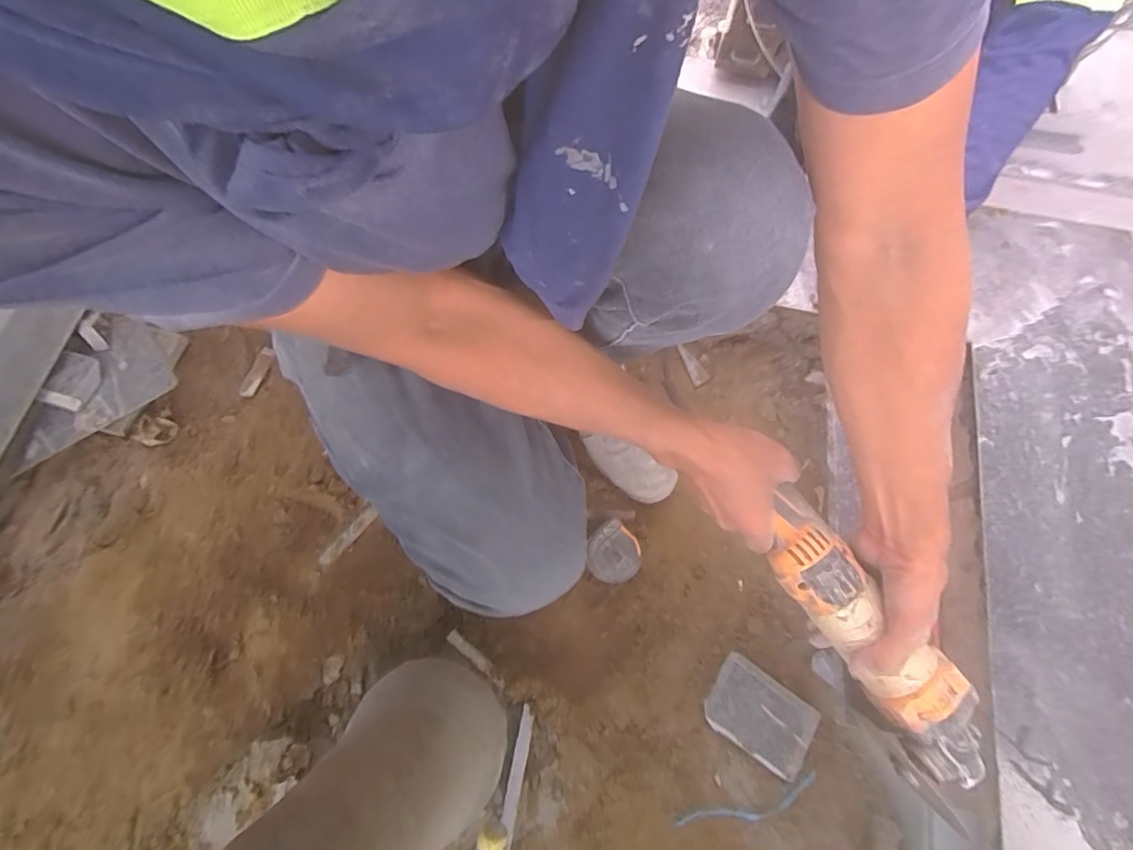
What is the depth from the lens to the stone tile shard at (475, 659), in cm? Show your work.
Edges: (448, 633), (504, 683)
Real span across the view ≈ 8.6 cm
Apparent span = sqrt((504 - 448)^2 + (683 - 633)^2) = 75 px
Focal length ≈ 500 px
Distance = focal length * real span / apparent span = 500 * 8.6 / 75 = 57.3 cm
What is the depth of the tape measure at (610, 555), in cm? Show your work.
Edges: (613, 517), (613, 585)
Real span across the view ≈ 8.5 cm
Apparent span = 585 - 517 = 68 px
Distance = focal length * real span / apparent span = 500 * 8.5 / 68 = 62.5 cm
